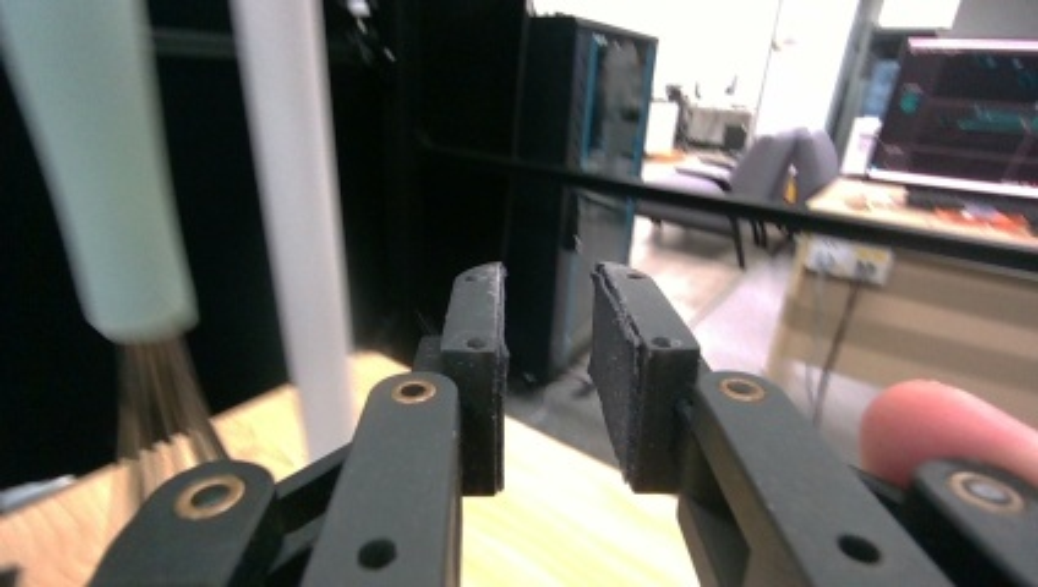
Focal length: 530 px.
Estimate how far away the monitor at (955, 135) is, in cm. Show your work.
Real span ≈ 36.0 cm
Opposite edges: (951, 188), (964, 39)
Apparent span = √((964 - 951)² + (188 - 39)²) = 150 px
Distance from the camera = focal length · real span / apparent span = 530 · 36.0 / 150 = 127.2 cm
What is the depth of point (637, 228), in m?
3.874
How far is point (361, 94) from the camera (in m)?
1.351
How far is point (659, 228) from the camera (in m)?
3.895
